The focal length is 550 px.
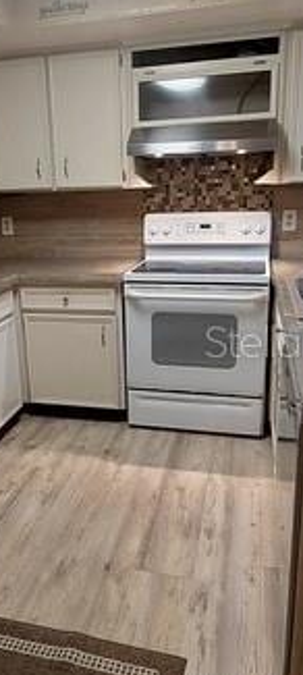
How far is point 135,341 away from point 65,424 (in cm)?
66

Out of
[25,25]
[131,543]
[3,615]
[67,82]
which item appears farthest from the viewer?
[67,82]

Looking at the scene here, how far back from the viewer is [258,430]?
2.84 m

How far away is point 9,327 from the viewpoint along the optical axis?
2.87 m

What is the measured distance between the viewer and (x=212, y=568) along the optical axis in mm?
1939

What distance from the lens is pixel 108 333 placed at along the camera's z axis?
2.90 m

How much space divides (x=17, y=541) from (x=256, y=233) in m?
2.01

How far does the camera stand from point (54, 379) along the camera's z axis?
3040 mm

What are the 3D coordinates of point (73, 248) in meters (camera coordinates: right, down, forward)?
(-0.50, -0.56, 3.41)

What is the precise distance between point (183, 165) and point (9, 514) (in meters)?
2.11

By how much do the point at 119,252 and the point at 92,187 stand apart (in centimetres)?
49

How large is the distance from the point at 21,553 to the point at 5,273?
1.51m

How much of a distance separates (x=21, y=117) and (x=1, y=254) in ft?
3.00

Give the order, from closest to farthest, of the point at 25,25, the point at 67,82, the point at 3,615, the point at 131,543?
the point at 3,615 → the point at 131,543 → the point at 25,25 → the point at 67,82

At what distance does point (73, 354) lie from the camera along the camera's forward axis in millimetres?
2970

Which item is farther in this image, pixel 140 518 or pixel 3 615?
pixel 140 518

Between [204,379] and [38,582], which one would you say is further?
[204,379]

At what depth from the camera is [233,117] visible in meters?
2.78

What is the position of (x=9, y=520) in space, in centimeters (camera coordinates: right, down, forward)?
(-58, 75, 218)

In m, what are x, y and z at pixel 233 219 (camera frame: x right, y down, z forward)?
(0.44, -0.65, 3.08)

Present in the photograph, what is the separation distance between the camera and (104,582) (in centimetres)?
185

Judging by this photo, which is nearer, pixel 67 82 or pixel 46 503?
pixel 46 503

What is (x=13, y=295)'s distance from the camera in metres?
2.91
